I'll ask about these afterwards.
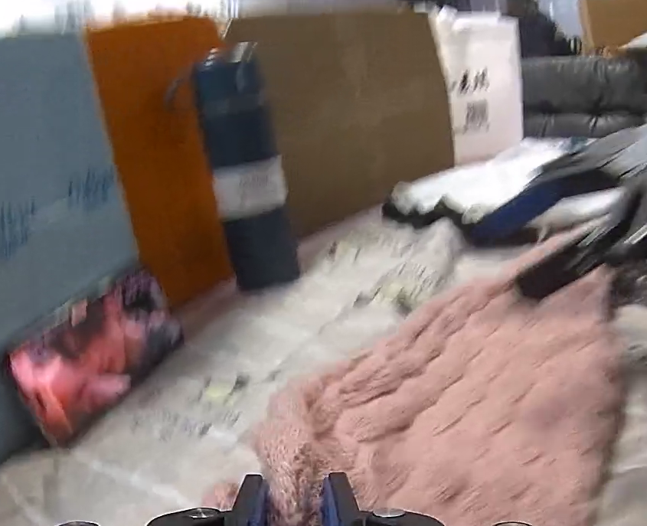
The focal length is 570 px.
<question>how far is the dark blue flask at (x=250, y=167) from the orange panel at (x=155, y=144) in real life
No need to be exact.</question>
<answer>around 9cm</answer>
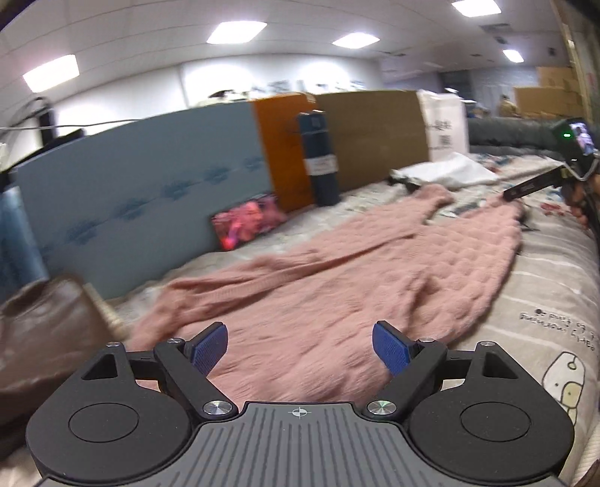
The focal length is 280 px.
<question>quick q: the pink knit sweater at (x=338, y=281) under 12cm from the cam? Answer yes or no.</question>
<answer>no</answer>
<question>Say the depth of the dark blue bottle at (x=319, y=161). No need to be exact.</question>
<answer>around 59cm</answer>
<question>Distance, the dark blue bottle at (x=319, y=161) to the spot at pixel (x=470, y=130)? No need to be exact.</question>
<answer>around 177cm</answer>
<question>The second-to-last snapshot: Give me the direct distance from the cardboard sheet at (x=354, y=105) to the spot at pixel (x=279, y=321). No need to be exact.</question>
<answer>around 38cm</answer>
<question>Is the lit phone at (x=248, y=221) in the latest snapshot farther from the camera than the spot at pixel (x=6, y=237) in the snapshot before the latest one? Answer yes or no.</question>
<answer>yes</answer>
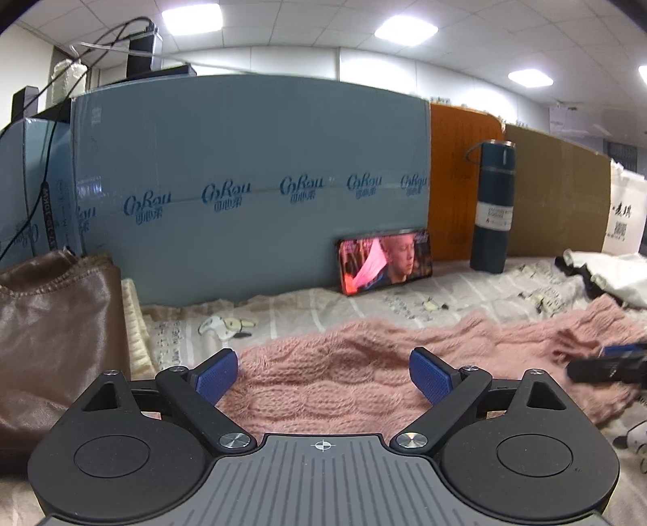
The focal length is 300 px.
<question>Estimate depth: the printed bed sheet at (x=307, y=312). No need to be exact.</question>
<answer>around 33cm</answer>
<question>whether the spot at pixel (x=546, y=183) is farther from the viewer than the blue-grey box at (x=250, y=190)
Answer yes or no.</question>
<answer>yes</answer>
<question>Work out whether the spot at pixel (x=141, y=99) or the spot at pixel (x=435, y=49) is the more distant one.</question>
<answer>the spot at pixel (x=435, y=49)</answer>
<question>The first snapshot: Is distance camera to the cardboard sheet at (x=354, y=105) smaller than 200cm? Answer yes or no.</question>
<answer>yes</answer>
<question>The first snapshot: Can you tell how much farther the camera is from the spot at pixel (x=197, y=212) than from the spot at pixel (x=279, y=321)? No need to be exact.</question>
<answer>around 9cm</answer>
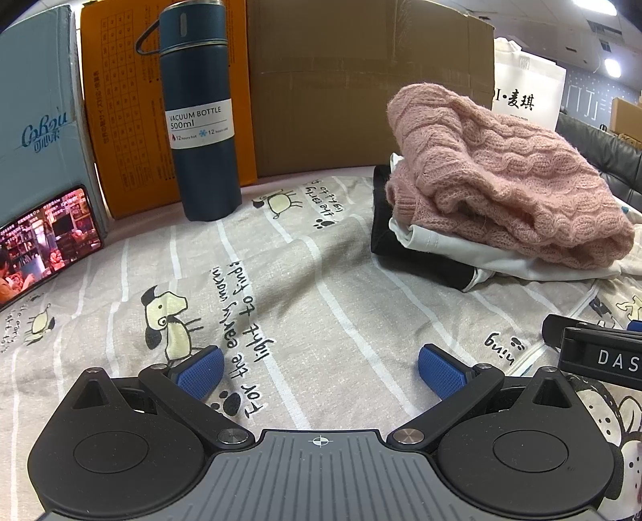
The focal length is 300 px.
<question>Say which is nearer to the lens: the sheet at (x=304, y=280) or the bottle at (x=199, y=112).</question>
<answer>the sheet</answer>
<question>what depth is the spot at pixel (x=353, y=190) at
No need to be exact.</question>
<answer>around 32cm</answer>
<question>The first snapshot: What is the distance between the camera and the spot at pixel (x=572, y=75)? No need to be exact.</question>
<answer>around 179cm</answer>
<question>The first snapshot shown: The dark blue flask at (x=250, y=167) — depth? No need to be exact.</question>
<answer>around 49cm</answer>
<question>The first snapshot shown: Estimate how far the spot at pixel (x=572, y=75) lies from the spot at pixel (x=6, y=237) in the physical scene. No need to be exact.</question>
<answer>around 193cm</answer>
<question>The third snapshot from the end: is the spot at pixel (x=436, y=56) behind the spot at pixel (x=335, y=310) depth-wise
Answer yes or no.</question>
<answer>yes</answer>
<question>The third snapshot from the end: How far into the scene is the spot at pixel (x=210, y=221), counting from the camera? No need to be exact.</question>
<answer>around 49cm</answer>
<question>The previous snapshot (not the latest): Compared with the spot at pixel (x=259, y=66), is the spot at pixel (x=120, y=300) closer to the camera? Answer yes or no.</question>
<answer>yes</answer>
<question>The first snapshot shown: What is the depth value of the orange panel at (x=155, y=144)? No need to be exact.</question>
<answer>around 49cm</answer>
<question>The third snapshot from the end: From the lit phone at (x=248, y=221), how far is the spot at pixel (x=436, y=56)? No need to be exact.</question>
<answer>around 616cm</answer>
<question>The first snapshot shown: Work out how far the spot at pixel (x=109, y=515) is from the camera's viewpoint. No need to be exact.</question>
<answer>around 24cm</answer>
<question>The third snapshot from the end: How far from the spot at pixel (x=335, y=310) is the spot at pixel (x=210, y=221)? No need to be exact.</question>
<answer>around 33cm</answer>
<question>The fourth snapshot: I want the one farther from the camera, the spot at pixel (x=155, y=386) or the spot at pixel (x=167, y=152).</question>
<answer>the spot at pixel (x=167, y=152)</answer>
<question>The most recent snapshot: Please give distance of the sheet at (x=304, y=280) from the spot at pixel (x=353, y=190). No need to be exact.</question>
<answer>around 17cm</answer>
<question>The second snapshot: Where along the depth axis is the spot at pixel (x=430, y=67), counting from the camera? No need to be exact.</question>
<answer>around 439cm</answer>
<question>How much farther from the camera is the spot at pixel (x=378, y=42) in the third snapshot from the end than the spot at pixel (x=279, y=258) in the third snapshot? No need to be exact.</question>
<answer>346cm</answer>
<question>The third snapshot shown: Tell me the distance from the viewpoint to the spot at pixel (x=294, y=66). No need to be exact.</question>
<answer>around 332cm</answer>
